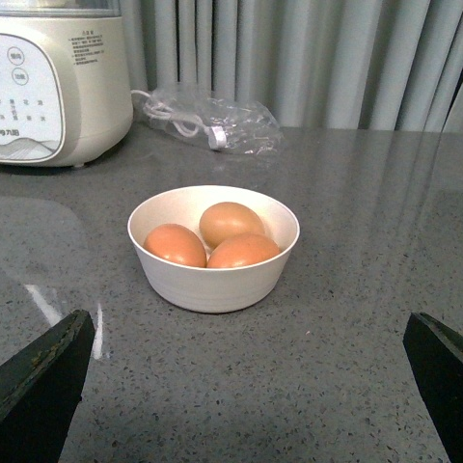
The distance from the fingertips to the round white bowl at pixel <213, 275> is 0.12 meters.
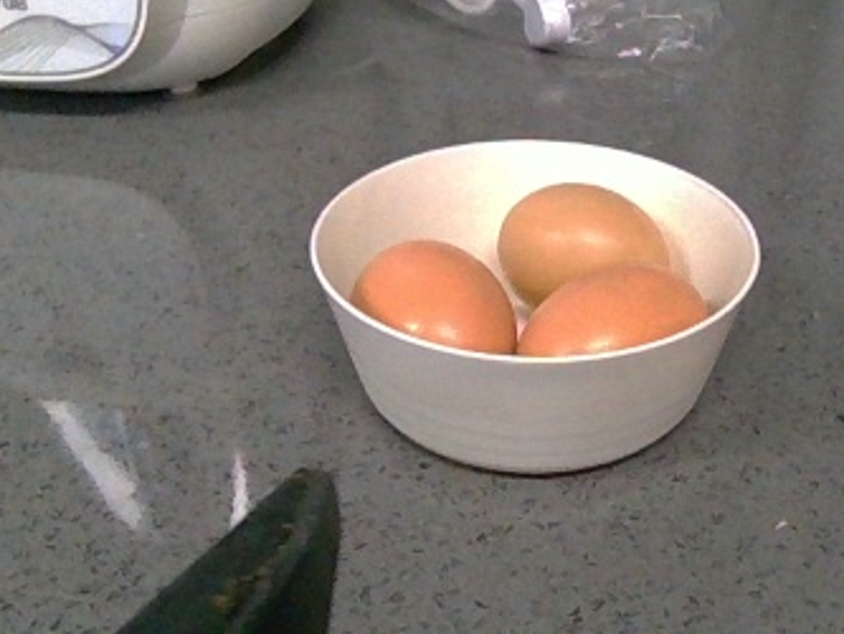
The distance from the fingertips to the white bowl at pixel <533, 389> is 0.13 meters.
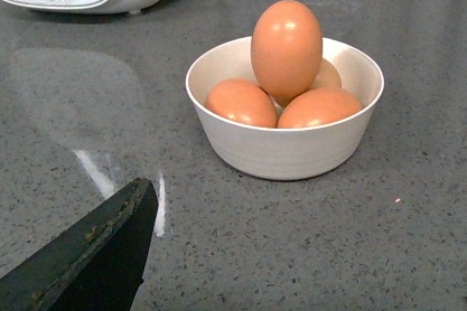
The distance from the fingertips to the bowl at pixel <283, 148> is 0.13 meters.
